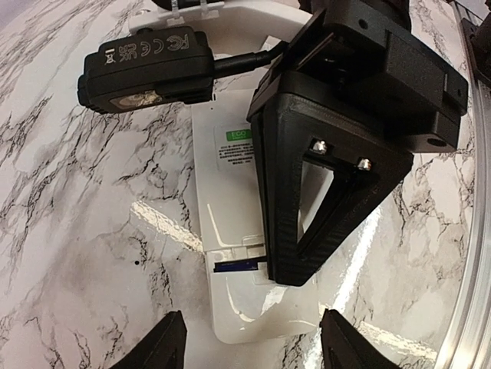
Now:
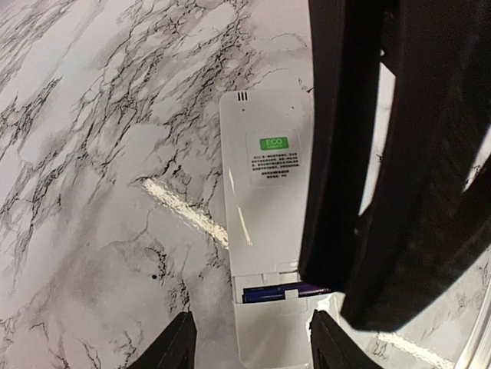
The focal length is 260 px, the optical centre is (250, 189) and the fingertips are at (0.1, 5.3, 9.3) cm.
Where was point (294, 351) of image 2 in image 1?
[269, 323]
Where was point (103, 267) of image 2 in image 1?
[92, 258]
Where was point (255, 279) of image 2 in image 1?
[225, 253]
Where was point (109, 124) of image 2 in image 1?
[95, 133]
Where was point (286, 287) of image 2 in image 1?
[254, 260]
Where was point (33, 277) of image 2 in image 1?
[28, 274]
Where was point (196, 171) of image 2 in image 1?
[171, 167]
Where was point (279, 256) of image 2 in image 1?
[246, 232]
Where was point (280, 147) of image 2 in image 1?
[244, 138]
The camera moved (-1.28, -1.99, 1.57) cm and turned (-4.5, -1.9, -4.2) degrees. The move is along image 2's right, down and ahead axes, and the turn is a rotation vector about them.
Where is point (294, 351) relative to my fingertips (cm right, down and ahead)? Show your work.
In image 1: (269, 323)
Lens distortion: too large to triangulate
Depth by eye ~ 11.4 cm
Right of the camera ~ 2.3 cm
Down from the camera ~ 8.3 cm
Offset = (right, down, depth) - fingertips = (2.3, 8.3, 11.4) - (0.1, 5.3, 9.3) = (2.2, 3.0, 2.1) cm
Between the fingers? no
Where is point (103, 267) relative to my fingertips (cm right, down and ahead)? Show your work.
In image 1: (92, 258)
Lens distortion: large, but it has little effect on this depth
Without the rotation = (92, 258) rotated by (4.5, 1.9, 4.2) degrees = (102, 225)
Shift in y = 225 - 267 = -42 px
Pixels from centre = 225 - 189 = 36 px
Depth = (focal length * move down - pixels from centre * move ahead) / shift = (260 * (-1.99) - 36 * 1.57) / (-42) = (-517.4 - 56.52) / (-42) = -573.92 / (-42) = 13.7 cm
Right of the camera ~ -9.0 cm
Down from the camera ~ 4.7 cm
Offset = (right, down, depth) - fingertips = (-9.0, 4.7, 13.7) - (0.1, 5.3, 9.3) = (-9.1, -0.6, 4.4) cm
Between the fingers? no
